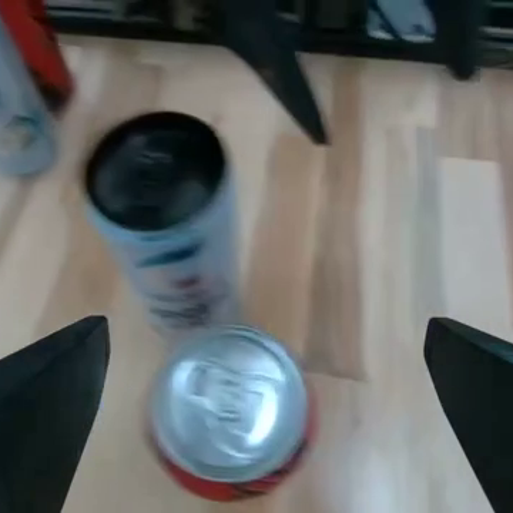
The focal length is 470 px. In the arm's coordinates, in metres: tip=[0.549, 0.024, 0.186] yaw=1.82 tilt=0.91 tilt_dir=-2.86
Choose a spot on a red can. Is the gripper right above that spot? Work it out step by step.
Red can: at (230, 411)
Going straight down, the gripper lands at: (265, 404)
Offset right in the image ≈ -0.012 m
Offset up in the image ≈ -0.002 m
Image right, in the arm's axes = (cos(yaw), sin(yaw)) = (cos(1.82), sin(1.82)) = (-0.247, 0.969)
Image up, in the arm's axes = (-sin(yaw), cos(yaw)) = (-0.969, -0.247)
Move = offset right × image right + offset up × image up = -0.012 × (-0.247, 0.969) + (-0.002) × (-0.969, -0.247) = (0.005, -0.011) m
Goal = tip + move = (0.549, 0.024) + (0.005, -0.011) = (0.554, 0.013) m
Distance to move = √(0.005² + (-0.011)²) = 0.012 m
Lined up (within 0.02 m)? 0.012 < 0.02, so yes
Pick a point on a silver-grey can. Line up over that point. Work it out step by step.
Silver-grey can: at (158, 214)
Going straight down, the gripper lands at: (265, 404)
Offset right in the image ≈ -0.035 m
Offset up in the image ≈ 0.060 m
Image right, in the arm's axes = (cos(yaw), sin(yaw)) = (cos(1.82), sin(1.82)) = (-0.247, 0.969)
Image up, in the arm's axes = (-sin(yaw), cos(yaw)) = (-0.969, -0.247)
Move = offset right × image right + offset up × image up = -0.035 × (-0.247, 0.969) + 0.060 × (-0.969, -0.247) = (-0.049, -0.049) m
Goal = tip + move = (0.549, 0.024) + (-0.049, -0.049) = (0.500, -0.025) m
Distance to move = √((-0.049)² + (-0.049)²) = 0.069 m
Lined up before the move (within 0.02 m)? 0.069 ≥ 0.02, so no
